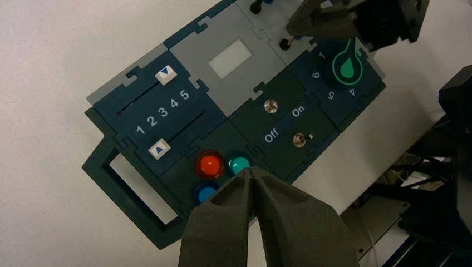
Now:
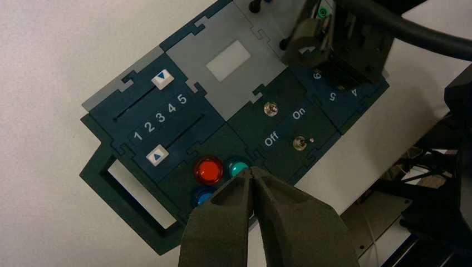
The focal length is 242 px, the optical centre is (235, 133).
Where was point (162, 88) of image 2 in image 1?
[165, 83]
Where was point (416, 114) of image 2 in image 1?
[412, 117]
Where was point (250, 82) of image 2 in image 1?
[250, 80]
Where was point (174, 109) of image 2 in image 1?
[176, 104]
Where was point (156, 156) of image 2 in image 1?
[158, 149]
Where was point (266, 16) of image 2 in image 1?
[267, 17]
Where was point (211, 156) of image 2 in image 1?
[212, 150]
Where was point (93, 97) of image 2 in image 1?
[98, 91]
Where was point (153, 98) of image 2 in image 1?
[156, 93]
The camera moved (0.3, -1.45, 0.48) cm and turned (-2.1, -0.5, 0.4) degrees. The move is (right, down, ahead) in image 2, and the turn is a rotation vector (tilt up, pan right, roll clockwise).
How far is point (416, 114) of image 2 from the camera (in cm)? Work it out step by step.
In image 1: (412, 117)
Lens distortion: small
Without the rotation = (412, 117) rotated by (2.1, 0.5, -0.4) degrees = (416, 107)
Disparity in y = 107 − 114 = -7 px, too small to triangulate
Depth by eye ≈ 42.6 cm
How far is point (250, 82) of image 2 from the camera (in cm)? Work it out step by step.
In image 1: (250, 80)
Lens distortion: small
Without the rotation = (250, 80) rotated by (2.1, 0.5, -0.4) degrees = (252, 70)
Disparity in y = 70 − 82 = -12 px
Pixels from centre = 70 − 133 = -63 px
Depth = (focal length × move down − pixels from centre × move ahead) ÷ disparity = (242 × (-1.45) − (-63) × 0.48) ÷ (-12) = (-350.9 − (-30.24)) ÷ (-12) = -320.66 ÷ (-12) = 26.7 cm
